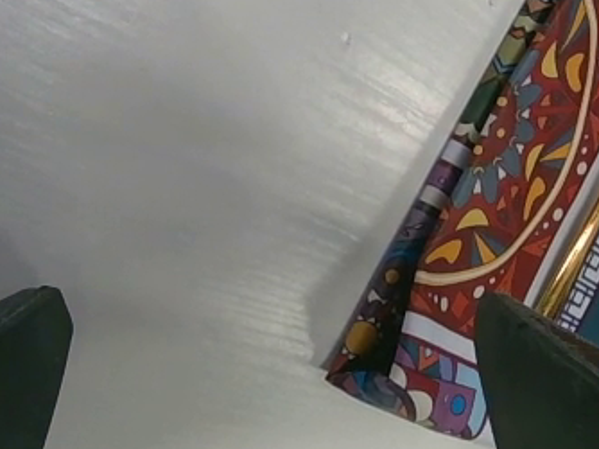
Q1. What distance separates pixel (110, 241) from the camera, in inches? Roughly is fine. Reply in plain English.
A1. Pixel (110, 241) appears at a camera distance of 6 inches.

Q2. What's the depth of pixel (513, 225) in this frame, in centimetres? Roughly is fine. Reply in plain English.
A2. Pixel (513, 225) lies at roughly 20 centimetres from the camera.

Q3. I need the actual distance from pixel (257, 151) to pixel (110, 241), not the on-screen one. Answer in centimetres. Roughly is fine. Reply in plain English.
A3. Pixel (110, 241) lies at a distance from pixel (257, 151) of about 4 centimetres.

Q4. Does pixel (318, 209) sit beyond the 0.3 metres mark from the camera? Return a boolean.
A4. false

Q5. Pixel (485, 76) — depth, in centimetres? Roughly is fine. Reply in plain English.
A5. Pixel (485, 76) appears at a camera distance of 19 centimetres.

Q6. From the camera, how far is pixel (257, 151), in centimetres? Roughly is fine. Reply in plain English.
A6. From the viewpoint of this photo, pixel (257, 151) is 17 centimetres away.

